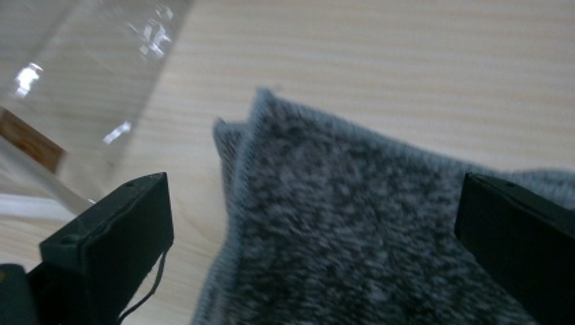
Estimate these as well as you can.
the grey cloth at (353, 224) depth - 11.2 cm
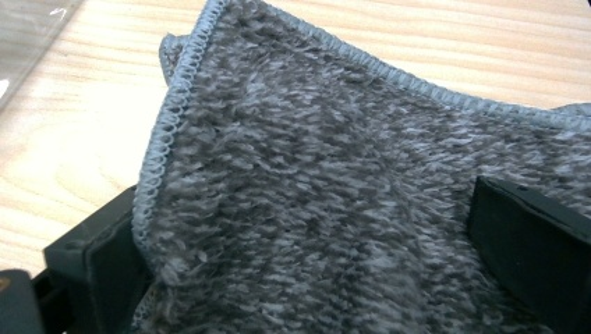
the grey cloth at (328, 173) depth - 7.3 cm
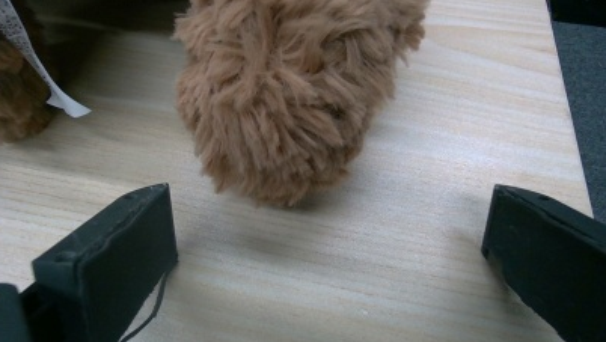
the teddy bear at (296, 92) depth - 7.0 cm
